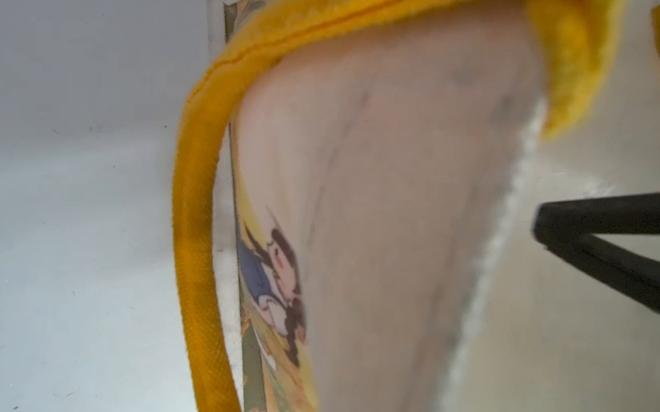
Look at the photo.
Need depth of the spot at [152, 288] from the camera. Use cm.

Roughly 24.2 centimetres

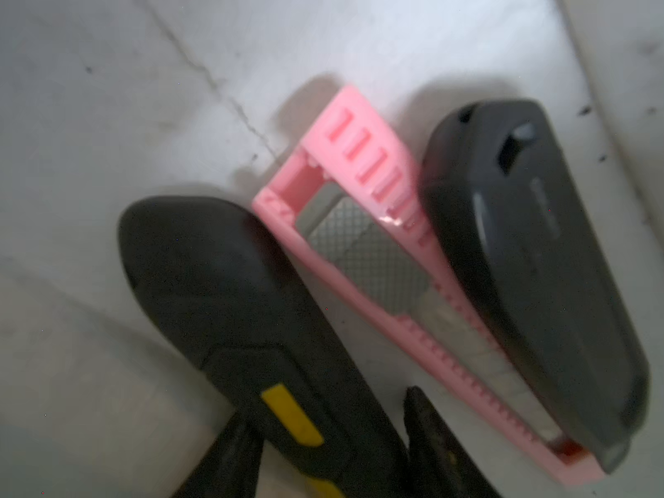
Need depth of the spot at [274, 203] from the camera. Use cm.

Roughly 6.5 centimetres

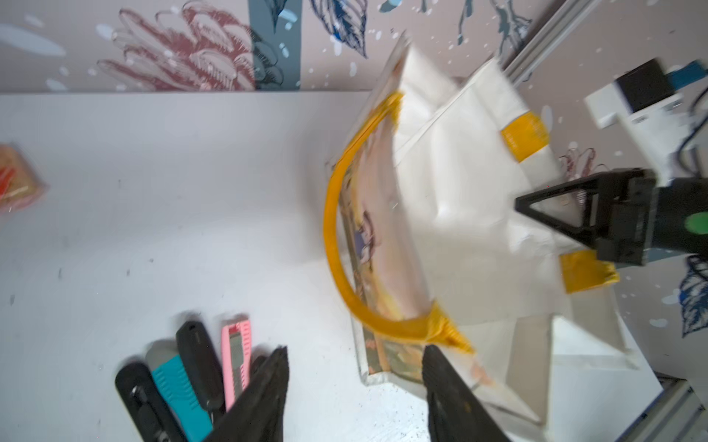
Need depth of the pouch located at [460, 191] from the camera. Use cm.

Roughly 26.1 centimetres

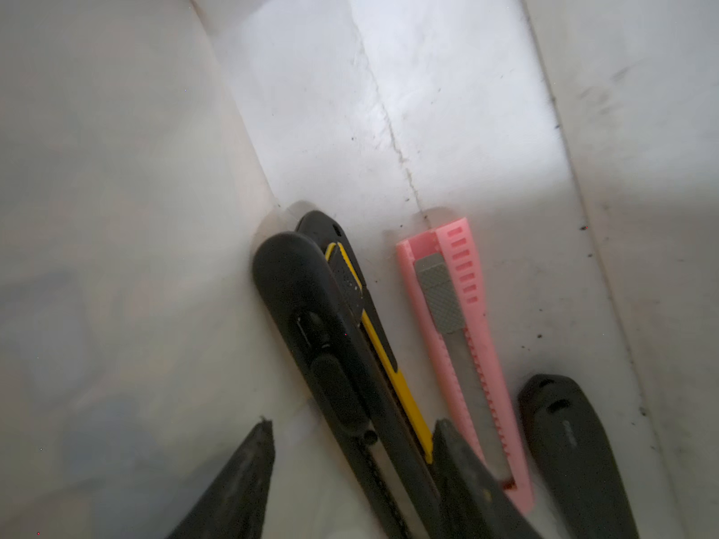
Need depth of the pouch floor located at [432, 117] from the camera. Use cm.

Roughly 12.4 centimetres

